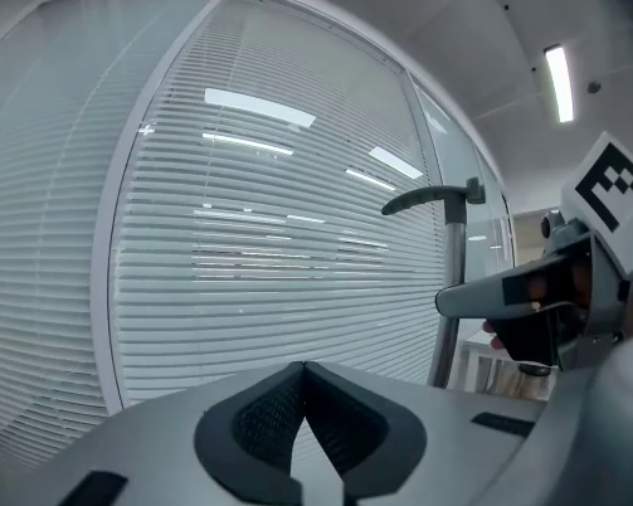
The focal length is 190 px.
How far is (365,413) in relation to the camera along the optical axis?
0.182ft

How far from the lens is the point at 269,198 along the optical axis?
357 millimetres

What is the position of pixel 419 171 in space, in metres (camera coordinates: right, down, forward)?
(0.405, -0.323, 0.681)

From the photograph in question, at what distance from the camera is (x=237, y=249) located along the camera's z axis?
311 mm

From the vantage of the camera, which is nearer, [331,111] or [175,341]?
[175,341]

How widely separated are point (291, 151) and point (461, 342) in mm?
997

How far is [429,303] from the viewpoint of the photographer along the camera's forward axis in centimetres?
58.9

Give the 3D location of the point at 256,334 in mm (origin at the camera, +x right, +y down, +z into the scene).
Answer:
(-105, 141, 303)

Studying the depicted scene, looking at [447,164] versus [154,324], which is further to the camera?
[447,164]

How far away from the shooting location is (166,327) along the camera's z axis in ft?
0.762

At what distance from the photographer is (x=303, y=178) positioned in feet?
1.323

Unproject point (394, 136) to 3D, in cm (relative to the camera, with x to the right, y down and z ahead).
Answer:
(28.9, -43.3, 62.9)

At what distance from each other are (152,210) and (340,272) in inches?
14.79

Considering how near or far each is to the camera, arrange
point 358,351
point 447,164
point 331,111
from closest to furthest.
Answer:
point 358,351 < point 331,111 < point 447,164

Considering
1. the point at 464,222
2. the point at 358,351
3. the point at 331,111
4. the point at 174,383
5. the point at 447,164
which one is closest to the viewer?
the point at 464,222

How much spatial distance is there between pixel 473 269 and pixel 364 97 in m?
0.915

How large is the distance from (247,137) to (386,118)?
56.3 centimetres

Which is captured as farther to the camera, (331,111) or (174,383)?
(331,111)

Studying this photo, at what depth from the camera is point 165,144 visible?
0.268 m

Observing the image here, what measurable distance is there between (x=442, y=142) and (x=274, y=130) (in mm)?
944

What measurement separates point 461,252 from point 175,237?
0.374 metres

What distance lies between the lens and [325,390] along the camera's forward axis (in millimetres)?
76

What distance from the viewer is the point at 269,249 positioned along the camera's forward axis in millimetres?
341
